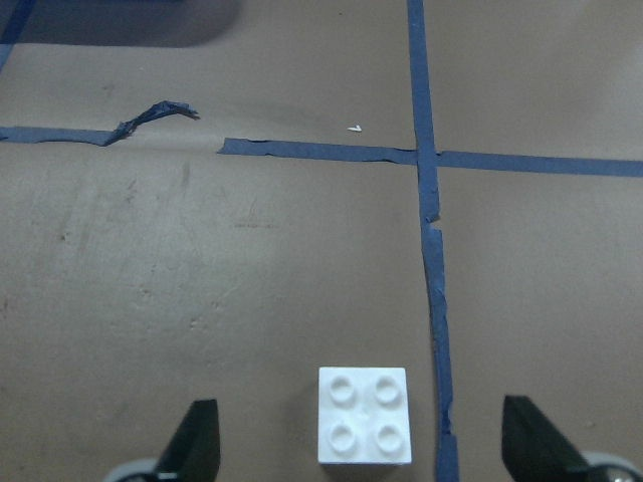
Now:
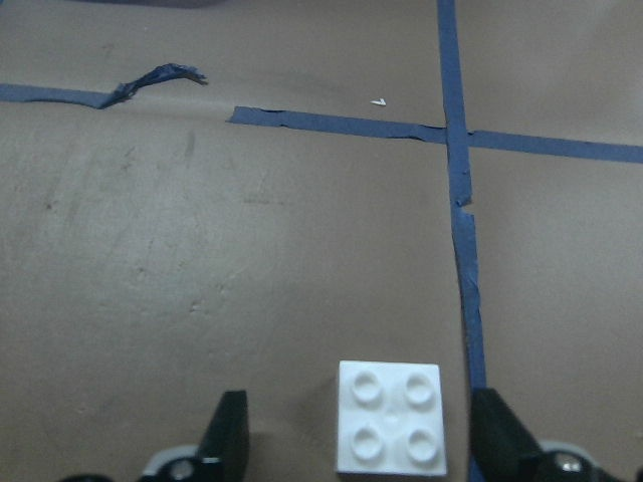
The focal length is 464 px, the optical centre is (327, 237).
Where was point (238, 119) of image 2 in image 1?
[228, 150]
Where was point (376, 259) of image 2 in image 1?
[353, 274]
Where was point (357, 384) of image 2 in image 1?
[333, 387]
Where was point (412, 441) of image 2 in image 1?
[381, 435]
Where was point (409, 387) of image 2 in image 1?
[378, 388]
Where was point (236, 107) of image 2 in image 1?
[226, 139]
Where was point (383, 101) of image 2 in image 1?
[358, 128]
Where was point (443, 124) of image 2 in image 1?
[414, 146]
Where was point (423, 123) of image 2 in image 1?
[396, 146]
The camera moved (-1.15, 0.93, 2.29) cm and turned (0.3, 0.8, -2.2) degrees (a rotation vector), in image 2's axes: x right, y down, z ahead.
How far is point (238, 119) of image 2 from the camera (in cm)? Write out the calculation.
Same point in image 1: (228, 150)
Lens distortion: small
Corrected for the turn = (228, 150) rotated by (-0.3, -0.8, 2.2) degrees = (225, 148)
Disparity in y = 148 - 119 = 29 px
Pixels from centre = 148 - 237 = -89 px
Depth = (focal length * move down - pixels from centre * move ahead) / disparity = (464 * 0.93 - (-89) * 2.29) / 29 = (431.52 - (-203.81)) / 29 = 635.33 / 29 = 21.9 cm
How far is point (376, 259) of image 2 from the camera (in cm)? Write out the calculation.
Same point in image 1: (353, 274)
Lens distortion: small
Corrected for the turn = (353, 274) rotated by (-0.3, -0.8, 2.2) degrees = (345, 277)
Disparity in x = 345 - 376 = -31 px
Pixels from centre = 345 - 327 = 18 px
Depth = (focal length * move right - pixels from centre * move ahead) / disparity = (464 * (-1.15) - 18 * 2.29) / (-31) = (-533.6 - 41.22) / (-31) = -574.82 / (-31) = 18.5 cm
